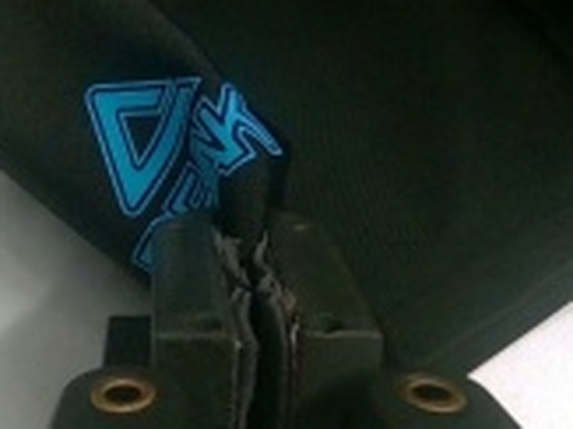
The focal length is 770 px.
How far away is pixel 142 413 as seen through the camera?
68 millimetres

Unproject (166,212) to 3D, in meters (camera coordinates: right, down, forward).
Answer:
(-0.019, 0.000, 0.120)

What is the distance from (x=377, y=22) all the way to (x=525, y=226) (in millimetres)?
57

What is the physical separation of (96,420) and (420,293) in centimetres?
10.2

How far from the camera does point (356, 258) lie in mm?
158

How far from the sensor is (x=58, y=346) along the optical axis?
0.134 meters

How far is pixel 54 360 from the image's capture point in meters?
0.133

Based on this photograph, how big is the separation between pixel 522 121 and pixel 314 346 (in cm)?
12.4

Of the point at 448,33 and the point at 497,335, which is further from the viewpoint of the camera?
the point at 448,33

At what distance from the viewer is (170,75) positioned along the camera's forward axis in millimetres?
121

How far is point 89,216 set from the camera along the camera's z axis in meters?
0.126

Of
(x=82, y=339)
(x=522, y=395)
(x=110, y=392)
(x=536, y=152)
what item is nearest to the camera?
(x=110, y=392)

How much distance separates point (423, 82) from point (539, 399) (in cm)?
7.3

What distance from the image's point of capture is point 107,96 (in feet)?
0.409

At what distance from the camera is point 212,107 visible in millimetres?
117

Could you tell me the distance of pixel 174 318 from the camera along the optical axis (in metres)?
0.080

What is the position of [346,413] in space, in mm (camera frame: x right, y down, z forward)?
(6, 20, 80)

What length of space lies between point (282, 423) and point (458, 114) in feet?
0.384

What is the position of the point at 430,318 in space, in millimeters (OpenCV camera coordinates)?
(28, 21, 157)

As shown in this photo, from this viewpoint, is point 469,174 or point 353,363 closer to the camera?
point 353,363

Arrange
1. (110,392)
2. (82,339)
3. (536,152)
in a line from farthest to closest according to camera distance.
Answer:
(536,152) → (82,339) → (110,392)

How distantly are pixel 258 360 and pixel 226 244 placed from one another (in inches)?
0.90

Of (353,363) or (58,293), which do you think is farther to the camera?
(58,293)
